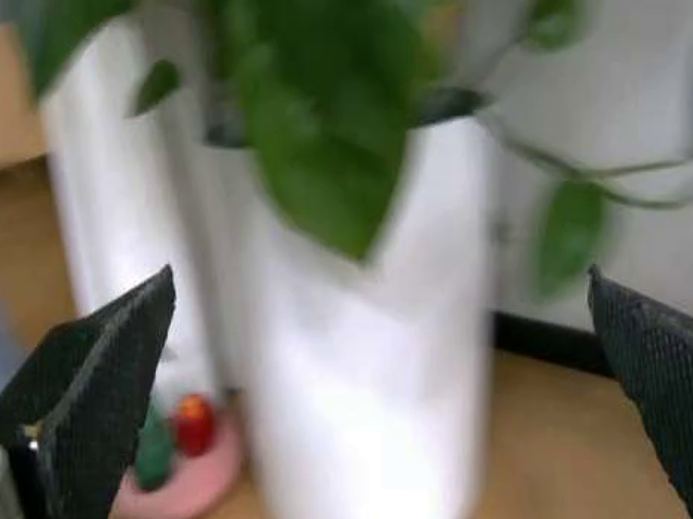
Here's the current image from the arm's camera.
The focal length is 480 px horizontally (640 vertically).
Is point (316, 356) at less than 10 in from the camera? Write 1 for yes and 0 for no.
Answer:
0
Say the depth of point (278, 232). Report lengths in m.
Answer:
0.502 m
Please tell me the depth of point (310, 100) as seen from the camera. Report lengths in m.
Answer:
0.377 m
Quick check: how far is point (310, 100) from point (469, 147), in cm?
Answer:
24.0 cm
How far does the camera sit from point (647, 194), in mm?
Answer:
800 mm
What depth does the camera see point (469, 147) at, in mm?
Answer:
550 mm
